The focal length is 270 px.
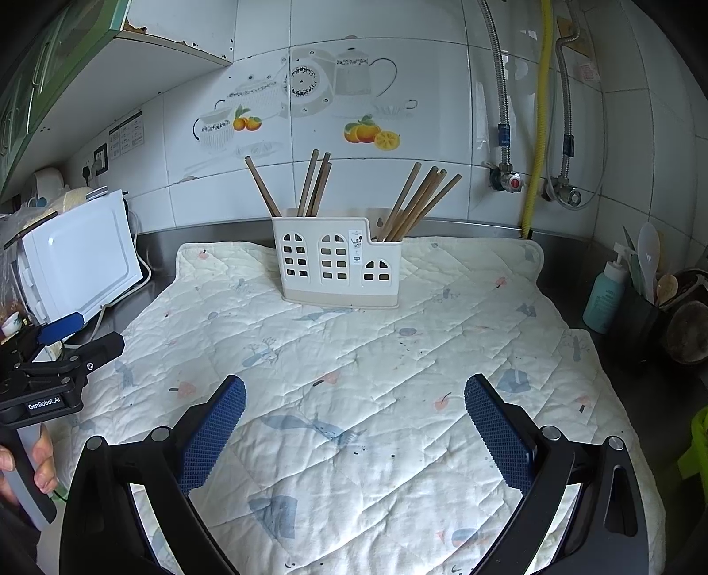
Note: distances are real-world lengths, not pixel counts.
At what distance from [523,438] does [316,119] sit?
52.6 cm

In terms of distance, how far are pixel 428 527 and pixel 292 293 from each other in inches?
14.97

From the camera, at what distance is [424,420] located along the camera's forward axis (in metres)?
0.24

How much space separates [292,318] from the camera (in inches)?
15.85

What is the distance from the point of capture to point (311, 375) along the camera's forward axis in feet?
0.98

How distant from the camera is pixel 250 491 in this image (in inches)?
6.91

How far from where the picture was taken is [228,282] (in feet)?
1.68

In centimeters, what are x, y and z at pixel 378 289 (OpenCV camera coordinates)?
(3.8, -1.7, 41.1)

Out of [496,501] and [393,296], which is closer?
[496,501]

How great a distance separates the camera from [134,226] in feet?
1.82

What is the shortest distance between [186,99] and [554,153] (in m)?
0.77

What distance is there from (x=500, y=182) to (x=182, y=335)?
0.60m

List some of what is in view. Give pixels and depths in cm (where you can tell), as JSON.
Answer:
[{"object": "teal bottle", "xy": [603, 297]}, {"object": "yellow hose", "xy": [542, 119], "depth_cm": 30.6}]

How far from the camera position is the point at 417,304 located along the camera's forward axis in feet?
1.41

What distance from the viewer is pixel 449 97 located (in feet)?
1.18

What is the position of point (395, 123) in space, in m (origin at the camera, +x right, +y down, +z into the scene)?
(0.074, -0.314, 0.403)

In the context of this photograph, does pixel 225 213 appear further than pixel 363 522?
Yes
